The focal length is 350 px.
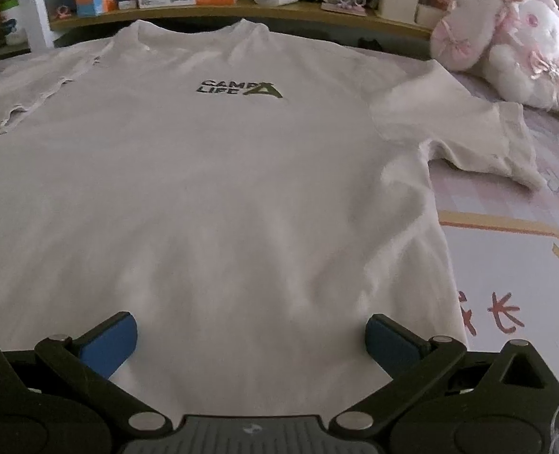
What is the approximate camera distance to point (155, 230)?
184 millimetres

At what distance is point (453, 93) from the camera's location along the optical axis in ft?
1.11

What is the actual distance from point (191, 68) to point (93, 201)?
20.7 centimetres

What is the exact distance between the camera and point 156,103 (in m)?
0.28

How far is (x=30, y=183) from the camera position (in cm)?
20.6

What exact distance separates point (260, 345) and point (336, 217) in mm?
86

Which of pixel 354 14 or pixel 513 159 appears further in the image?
pixel 354 14

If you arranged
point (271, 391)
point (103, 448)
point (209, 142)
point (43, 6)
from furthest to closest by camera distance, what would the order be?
1. point (43, 6)
2. point (209, 142)
3. point (271, 391)
4. point (103, 448)

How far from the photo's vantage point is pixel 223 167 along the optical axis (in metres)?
0.22

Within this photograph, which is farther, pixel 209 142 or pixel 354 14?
pixel 354 14

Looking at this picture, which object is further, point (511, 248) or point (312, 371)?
point (511, 248)

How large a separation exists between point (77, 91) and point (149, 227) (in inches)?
9.08

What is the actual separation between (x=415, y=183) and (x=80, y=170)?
0.722 feet

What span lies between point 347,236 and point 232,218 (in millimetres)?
63

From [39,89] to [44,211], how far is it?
0.22 meters

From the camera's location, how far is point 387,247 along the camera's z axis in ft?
0.57

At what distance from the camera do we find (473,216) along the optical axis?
0.21 meters

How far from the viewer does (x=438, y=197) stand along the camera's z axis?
22.5 centimetres

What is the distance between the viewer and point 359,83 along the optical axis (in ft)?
1.10

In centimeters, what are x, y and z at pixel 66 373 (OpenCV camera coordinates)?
(-4.8, 3.4, 6.5)

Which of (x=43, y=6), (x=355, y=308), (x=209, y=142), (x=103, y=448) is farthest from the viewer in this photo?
(x=43, y=6)

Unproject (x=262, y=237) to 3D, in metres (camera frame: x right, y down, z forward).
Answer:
(-0.009, 0.006, 0.184)

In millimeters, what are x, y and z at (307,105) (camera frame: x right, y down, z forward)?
(25, -103, 288)
